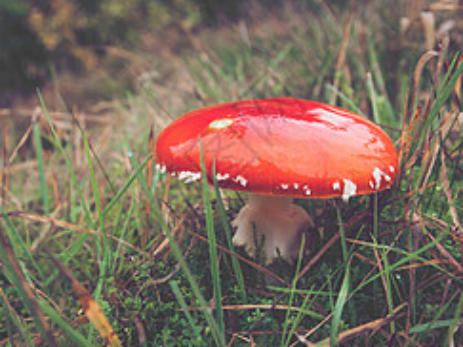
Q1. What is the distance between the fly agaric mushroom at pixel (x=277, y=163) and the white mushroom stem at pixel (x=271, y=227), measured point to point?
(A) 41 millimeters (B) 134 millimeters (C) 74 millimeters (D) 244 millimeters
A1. C

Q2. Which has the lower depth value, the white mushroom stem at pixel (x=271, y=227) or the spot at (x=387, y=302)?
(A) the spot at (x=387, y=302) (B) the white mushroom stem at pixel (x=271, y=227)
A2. A

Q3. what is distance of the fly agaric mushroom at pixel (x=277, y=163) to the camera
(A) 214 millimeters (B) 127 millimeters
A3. A

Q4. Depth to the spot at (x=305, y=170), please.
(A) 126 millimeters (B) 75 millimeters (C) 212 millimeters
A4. C

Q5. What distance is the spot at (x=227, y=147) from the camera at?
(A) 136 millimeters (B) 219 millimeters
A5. B

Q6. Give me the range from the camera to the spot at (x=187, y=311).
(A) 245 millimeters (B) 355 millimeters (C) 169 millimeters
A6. A

